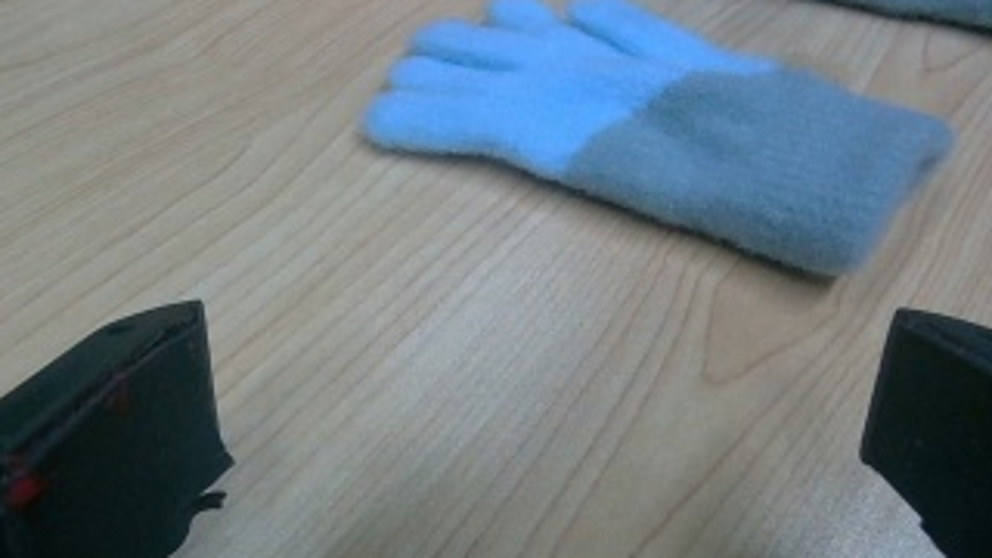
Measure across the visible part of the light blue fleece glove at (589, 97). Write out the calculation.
Actual size: about 13.2 cm
Opposite edges: (412, 46), (906, 191)
Size in the image = sqrt((906 - 412)^2 + (191 - 46)^2) = 515 px
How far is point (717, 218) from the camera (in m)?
0.144
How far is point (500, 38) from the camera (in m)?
0.188
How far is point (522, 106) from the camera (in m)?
0.167
